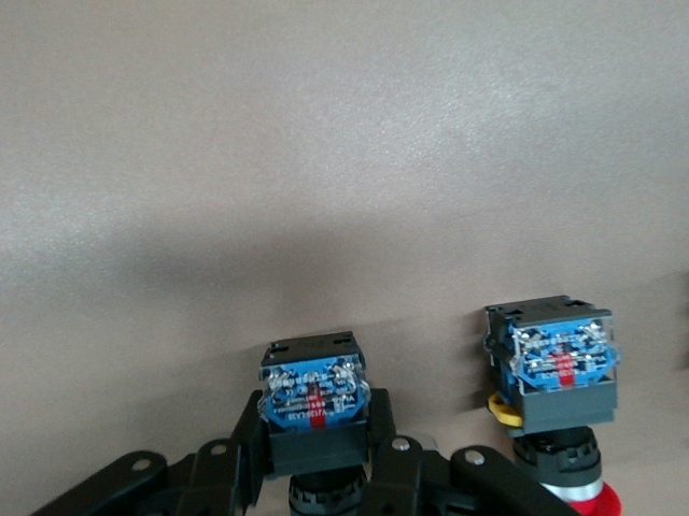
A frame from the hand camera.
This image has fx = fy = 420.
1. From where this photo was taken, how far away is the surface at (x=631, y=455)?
17.2 centimetres from the camera.
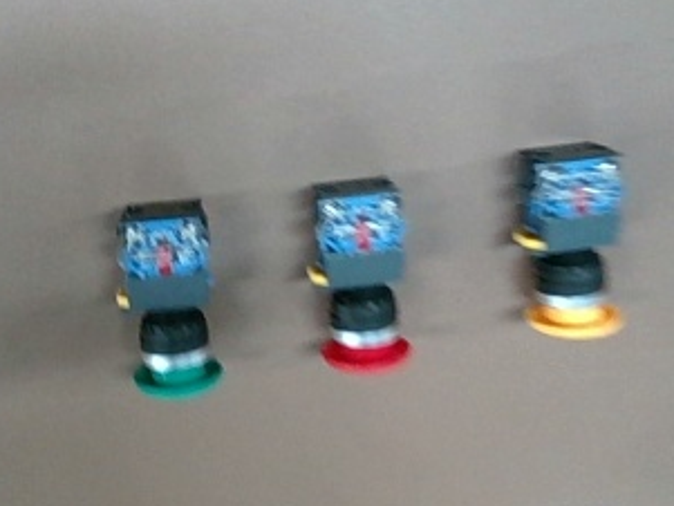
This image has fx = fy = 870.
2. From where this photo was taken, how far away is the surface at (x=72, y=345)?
37.6 centimetres from the camera.
